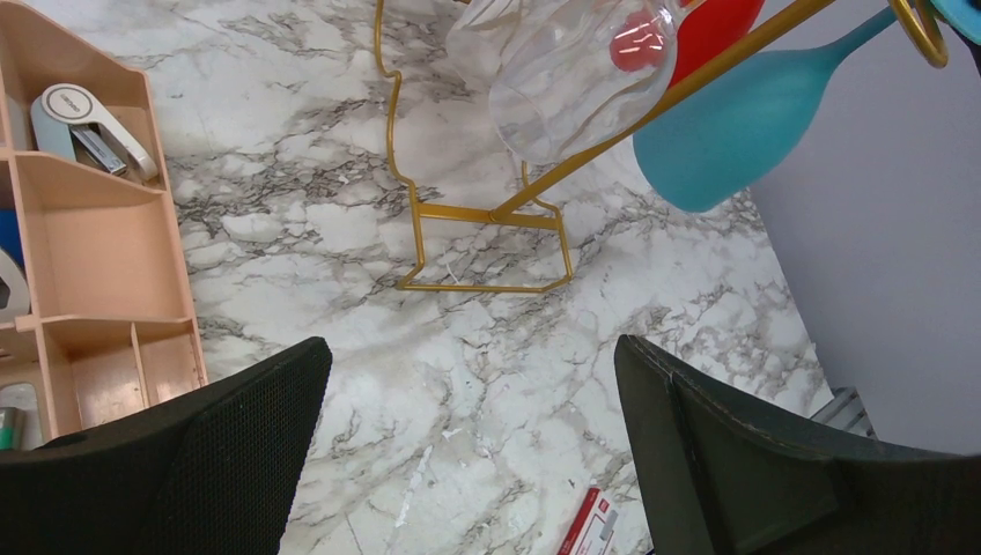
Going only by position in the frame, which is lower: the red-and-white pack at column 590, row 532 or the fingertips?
The red-and-white pack at column 590, row 532
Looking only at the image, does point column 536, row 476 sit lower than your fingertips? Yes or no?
Yes
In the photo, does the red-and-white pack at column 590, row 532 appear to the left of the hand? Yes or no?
No
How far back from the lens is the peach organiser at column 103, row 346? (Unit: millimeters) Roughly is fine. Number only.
278
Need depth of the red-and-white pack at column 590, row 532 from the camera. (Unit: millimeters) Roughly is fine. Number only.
426
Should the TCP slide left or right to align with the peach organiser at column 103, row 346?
left
